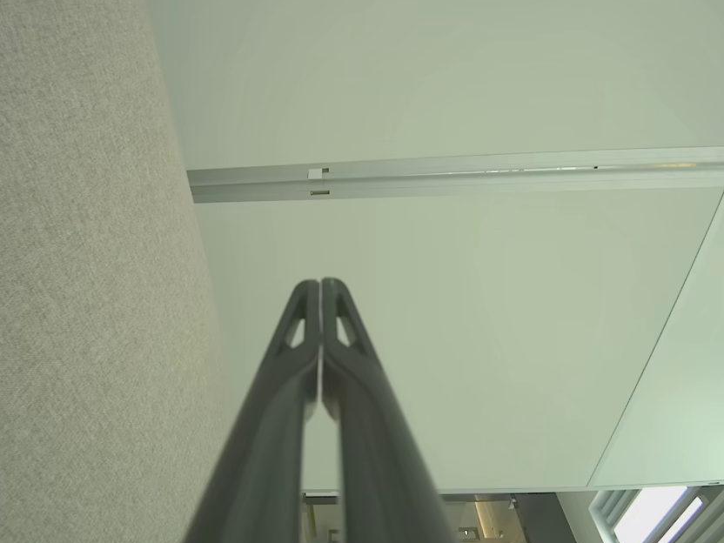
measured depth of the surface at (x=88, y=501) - 21.7 cm.
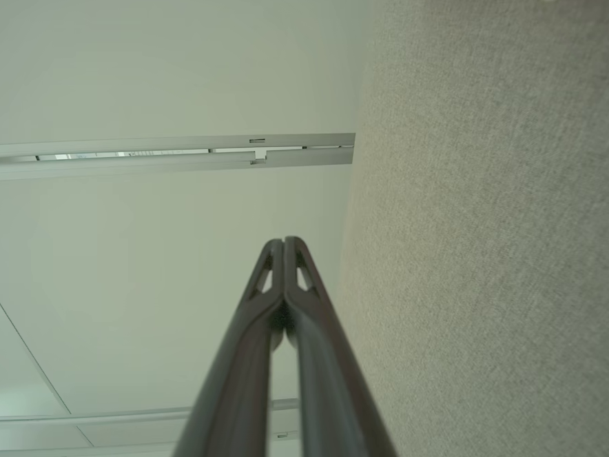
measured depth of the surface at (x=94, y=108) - 64.2 cm.
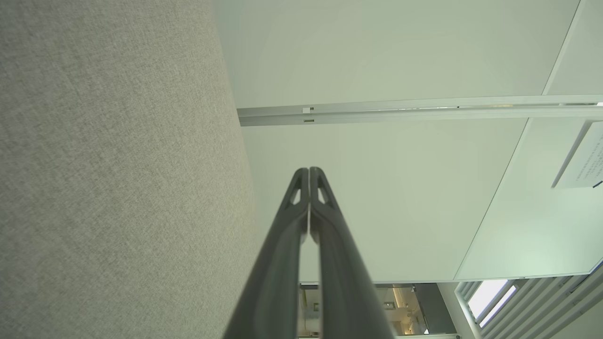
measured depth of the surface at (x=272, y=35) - 62.4 cm.
